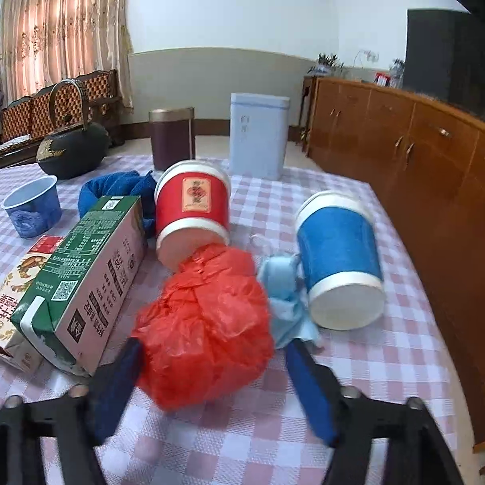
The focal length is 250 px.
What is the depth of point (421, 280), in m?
0.760
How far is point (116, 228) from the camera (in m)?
0.152
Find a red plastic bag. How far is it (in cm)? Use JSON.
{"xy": [207, 341], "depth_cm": 9.9}
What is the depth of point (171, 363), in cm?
9.6
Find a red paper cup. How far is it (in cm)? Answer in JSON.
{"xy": [193, 191], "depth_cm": 17.6}
